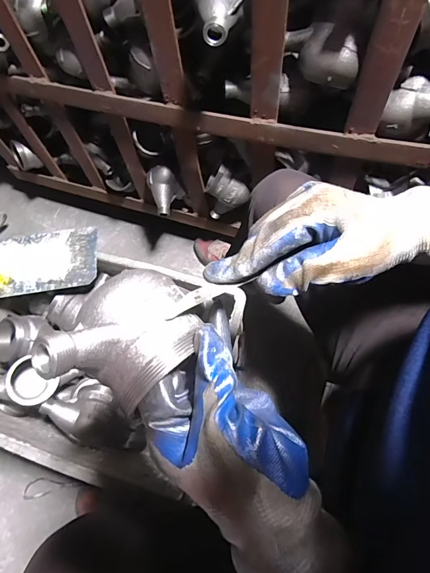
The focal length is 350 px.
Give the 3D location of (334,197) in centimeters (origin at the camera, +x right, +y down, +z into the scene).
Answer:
(7.8, -5.9, 22.6)

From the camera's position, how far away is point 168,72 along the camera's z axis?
467 mm

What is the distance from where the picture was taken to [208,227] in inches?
32.78

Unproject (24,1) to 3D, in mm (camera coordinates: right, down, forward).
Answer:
(-280, -419, 465)

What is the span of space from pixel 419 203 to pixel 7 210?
110.8 cm

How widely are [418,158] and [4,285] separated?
694mm

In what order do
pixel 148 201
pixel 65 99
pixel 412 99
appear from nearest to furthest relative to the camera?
pixel 412 99 → pixel 65 99 → pixel 148 201

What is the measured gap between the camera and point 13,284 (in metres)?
0.633

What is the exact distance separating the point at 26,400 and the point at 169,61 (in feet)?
1.991

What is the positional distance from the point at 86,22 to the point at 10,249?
0.420 meters

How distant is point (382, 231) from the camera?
23.1 cm

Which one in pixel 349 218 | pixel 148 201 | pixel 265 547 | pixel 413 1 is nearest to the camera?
pixel 265 547

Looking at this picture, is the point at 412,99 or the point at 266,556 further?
the point at 412,99

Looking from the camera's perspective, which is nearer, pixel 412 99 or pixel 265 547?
pixel 265 547

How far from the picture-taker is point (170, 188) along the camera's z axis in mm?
701

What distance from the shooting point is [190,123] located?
524mm

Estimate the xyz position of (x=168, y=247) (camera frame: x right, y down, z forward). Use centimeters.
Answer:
(-12.5, -11.1, 95.0)

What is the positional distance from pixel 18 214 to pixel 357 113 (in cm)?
97.2

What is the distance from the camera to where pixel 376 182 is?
545 millimetres

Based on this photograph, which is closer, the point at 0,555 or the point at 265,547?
the point at 265,547

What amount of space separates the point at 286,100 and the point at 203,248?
493 millimetres

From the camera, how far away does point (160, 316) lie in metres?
0.234

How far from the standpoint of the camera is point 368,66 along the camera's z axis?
370 millimetres
